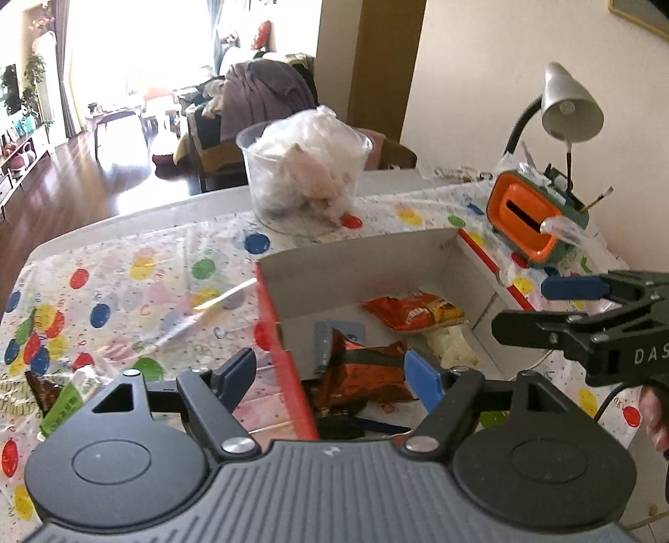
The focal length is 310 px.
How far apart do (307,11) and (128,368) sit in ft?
7.682

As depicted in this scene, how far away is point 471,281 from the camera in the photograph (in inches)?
15.41

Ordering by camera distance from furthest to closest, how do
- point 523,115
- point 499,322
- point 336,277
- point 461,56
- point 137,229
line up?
point 461,56 > point 523,115 > point 137,229 > point 336,277 > point 499,322

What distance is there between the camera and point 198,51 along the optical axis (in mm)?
3151

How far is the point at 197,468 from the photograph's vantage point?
50 mm

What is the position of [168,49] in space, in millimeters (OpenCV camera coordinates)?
(-2190, -3068, 2922)

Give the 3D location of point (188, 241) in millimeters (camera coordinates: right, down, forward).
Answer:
(-240, -63, 487)

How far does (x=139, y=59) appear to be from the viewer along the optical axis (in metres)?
2.801

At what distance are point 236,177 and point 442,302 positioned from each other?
1.884 metres

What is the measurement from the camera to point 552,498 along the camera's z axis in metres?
0.035

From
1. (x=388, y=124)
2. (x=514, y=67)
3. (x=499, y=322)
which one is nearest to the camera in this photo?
(x=499, y=322)

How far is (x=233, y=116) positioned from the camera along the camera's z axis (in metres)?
1.576

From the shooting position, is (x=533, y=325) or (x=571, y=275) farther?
(x=571, y=275)

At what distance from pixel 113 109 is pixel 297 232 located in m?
3.229

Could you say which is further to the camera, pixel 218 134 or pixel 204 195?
pixel 218 134

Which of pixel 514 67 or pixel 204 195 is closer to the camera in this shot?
pixel 204 195

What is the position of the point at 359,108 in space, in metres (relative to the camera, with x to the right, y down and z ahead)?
(0.212, -1.272, 2.099)

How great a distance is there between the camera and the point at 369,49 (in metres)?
1.762

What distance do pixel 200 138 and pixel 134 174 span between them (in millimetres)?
1137

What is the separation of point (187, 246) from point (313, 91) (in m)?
1.779

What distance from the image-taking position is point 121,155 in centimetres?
257.6

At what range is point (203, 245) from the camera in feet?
1.582

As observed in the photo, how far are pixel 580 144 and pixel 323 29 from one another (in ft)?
5.697
